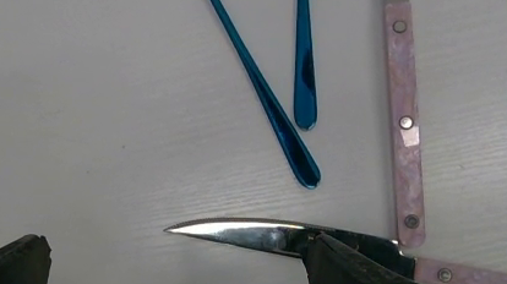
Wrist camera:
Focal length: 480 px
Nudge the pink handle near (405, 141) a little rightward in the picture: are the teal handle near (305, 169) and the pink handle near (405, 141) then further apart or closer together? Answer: further apart
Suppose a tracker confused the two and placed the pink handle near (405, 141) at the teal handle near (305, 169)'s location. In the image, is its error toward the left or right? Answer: left
